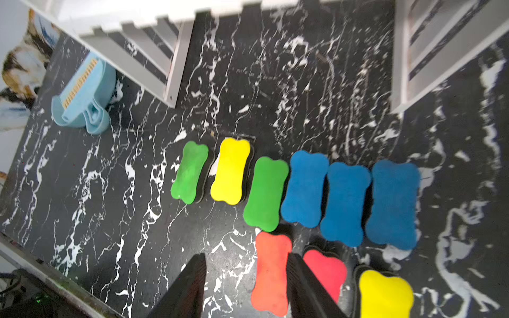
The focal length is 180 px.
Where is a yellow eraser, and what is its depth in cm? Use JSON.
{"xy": [234, 149], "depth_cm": 21.3}
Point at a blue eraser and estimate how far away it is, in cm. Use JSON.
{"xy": [349, 179], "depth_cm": 17.4}
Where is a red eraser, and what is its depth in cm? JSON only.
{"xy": [269, 298], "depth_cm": 17.6}
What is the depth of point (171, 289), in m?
0.067
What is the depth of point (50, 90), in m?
0.379
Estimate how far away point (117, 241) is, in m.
0.265
